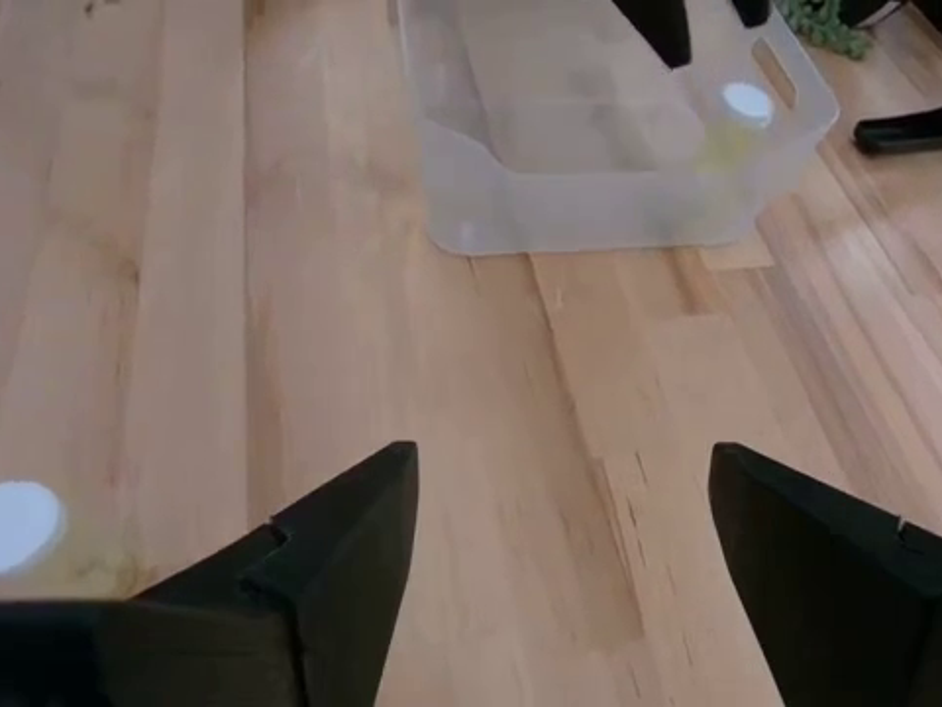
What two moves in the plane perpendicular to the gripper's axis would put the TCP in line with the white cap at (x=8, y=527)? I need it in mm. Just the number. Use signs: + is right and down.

[-150, 49]

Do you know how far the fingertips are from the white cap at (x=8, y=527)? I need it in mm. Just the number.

166

